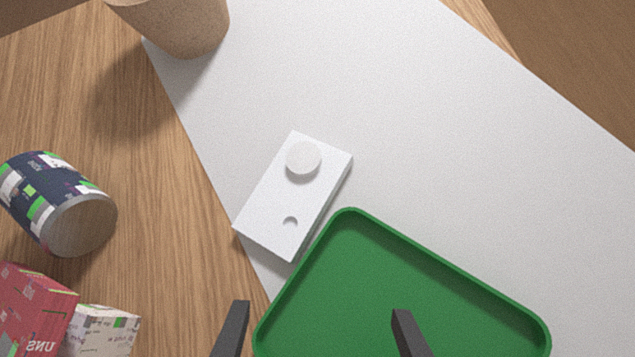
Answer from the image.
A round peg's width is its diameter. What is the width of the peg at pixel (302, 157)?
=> Approx. 35 millimetres.
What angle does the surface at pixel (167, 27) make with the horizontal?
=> Approx. 81°.
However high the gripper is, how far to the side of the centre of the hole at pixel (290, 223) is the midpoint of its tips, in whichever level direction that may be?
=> Approx. 97 millimetres.
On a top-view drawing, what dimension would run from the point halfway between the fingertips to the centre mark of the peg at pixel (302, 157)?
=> Approx. 148 millimetres.
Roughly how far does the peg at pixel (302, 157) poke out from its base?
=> Approx. 8 millimetres.
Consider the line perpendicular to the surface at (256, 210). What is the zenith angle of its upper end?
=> Approx. 0°.
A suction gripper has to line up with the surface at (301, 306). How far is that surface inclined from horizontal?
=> Approx. 0°.
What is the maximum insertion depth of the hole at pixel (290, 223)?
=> Approx. 4 millimetres.
